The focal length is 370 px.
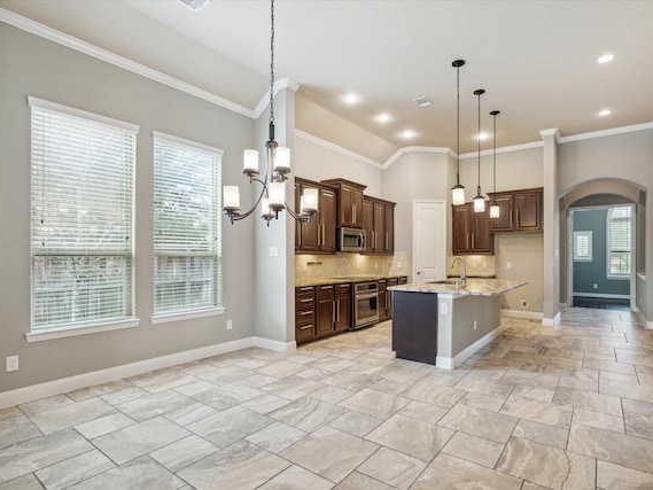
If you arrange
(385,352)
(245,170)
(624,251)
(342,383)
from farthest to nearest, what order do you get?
(624,251), (385,352), (342,383), (245,170)

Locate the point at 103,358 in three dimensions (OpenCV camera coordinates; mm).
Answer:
(-2250, 1152, 3890)

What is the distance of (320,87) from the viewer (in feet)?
17.1

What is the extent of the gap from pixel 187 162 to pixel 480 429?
4.18m

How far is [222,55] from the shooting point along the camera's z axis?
442 cm

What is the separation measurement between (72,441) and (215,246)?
2.65 m

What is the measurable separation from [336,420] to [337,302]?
307 cm

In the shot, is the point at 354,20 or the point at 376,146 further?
the point at 376,146

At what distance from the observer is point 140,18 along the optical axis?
3.73 m

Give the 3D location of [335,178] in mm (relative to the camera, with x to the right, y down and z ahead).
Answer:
(181, -1249, 7022)

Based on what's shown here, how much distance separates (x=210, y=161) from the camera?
4.93m

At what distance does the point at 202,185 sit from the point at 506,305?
643cm

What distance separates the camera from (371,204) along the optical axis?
290 inches

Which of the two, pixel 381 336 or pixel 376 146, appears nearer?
pixel 381 336

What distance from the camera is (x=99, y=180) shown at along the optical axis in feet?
12.8

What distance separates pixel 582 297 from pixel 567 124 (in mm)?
7157

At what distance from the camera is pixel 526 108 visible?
5.70 m

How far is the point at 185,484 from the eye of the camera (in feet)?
7.10

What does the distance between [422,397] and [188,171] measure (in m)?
3.68

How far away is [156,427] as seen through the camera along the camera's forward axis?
289 cm

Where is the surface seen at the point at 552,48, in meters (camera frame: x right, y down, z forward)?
(2.50, -2.17, 4.03)

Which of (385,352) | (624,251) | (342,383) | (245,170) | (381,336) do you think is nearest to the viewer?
(245,170)

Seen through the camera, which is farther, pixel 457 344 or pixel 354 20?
pixel 457 344
